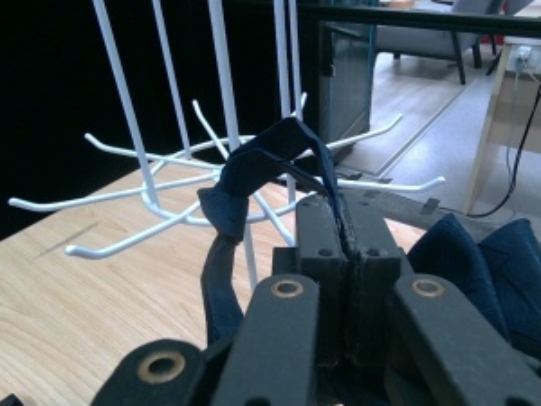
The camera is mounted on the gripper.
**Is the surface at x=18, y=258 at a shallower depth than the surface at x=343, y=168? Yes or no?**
yes

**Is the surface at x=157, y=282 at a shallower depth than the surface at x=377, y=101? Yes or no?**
yes

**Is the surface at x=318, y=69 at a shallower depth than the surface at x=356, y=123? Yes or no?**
yes

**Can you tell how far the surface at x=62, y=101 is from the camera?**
about 0.97 m

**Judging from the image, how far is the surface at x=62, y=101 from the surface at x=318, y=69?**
about 0.86 m

